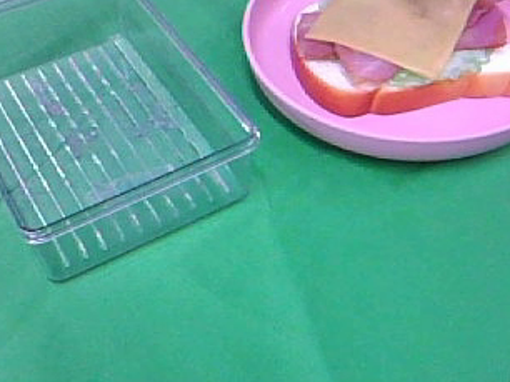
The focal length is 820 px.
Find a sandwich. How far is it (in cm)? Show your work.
Location: (397, 42)
Opposite edges: (291, 47), (508, 36)
Apparent span = sqrt((508 - 291)^2 + (47 - 36)^2) = 217 px
True span ≈ 13.3 cm
Depth = focal length * true span / apparent span = 820 * 13.3 / 217 = 50.3 cm
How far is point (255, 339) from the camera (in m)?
0.409
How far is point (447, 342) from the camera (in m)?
0.405
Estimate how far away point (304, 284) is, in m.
0.429
